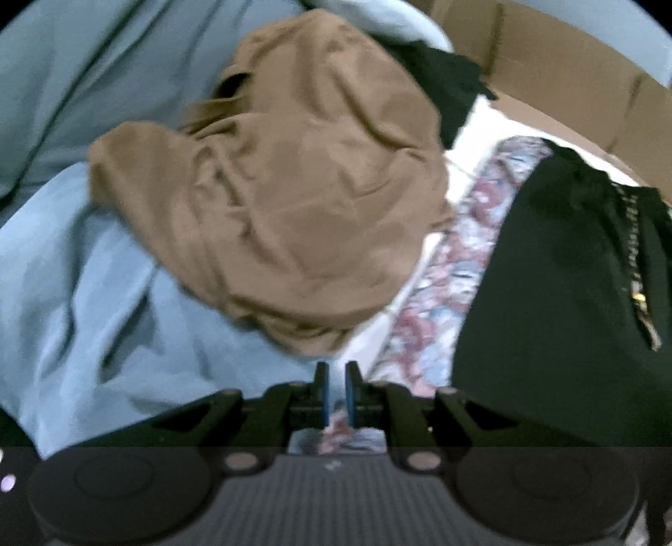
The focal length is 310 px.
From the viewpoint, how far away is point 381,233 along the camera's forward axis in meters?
0.269

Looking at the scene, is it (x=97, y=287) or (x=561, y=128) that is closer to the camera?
(x=97, y=287)

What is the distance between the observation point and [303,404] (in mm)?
96

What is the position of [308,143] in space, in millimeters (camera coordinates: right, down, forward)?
(-26, -152, 293)

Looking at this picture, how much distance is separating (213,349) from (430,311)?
0.183 m

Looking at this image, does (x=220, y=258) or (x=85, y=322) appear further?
(x=220, y=258)

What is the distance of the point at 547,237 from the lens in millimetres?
275

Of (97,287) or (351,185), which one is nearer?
(97,287)

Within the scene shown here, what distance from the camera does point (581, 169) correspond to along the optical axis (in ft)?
1.013

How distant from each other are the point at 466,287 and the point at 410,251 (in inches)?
2.42

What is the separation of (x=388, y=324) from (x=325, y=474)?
0.219m

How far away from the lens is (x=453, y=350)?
0.800 feet

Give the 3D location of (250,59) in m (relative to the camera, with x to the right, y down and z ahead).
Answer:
(-0.094, -0.265, 0.272)

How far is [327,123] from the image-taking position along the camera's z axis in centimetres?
30.5

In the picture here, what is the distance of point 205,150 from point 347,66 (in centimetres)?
20.1

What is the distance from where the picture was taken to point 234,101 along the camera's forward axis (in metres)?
0.269

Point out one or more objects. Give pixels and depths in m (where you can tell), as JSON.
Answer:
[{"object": "gold zipper", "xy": [638, 298]}, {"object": "black garment", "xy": [546, 294], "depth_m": 0.249}, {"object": "crumpled brown garment", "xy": [294, 181], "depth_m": 0.279}, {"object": "cardboard box", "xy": [567, 55]}, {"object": "floral sheet", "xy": [433, 269], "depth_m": 0.276}]

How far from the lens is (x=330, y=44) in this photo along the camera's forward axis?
0.969 ft
